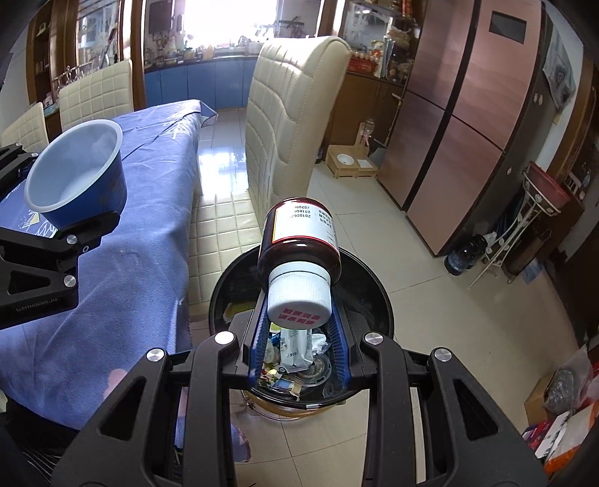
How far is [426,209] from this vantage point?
4.233 ft

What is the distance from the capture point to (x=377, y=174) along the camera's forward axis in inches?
69.57

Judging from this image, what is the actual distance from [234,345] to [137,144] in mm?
463

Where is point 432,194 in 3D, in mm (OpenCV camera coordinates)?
(816, -280, 1219)

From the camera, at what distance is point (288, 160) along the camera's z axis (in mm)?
311

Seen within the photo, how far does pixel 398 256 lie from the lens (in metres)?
1.269

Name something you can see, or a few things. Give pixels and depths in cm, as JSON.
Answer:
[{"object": "black trash bin", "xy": [377, 296], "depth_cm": 28.5}, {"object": "bottle", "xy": [299, 240], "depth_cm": 10.8}]

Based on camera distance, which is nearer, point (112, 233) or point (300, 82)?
point (112, 233)

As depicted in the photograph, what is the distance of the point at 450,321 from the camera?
999mm

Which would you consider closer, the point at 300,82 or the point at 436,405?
the point at 436,405

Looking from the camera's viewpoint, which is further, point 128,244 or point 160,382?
point 128,244

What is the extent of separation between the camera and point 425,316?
1012mm

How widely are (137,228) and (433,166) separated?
143.9 cm

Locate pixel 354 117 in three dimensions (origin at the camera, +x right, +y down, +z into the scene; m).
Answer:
(0.441, -0.968, 1.605)

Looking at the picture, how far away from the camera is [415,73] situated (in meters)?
1.066

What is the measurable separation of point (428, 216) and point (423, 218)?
0.151 feet

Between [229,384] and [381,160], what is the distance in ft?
6.361

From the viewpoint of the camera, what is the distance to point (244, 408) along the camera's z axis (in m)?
0.653
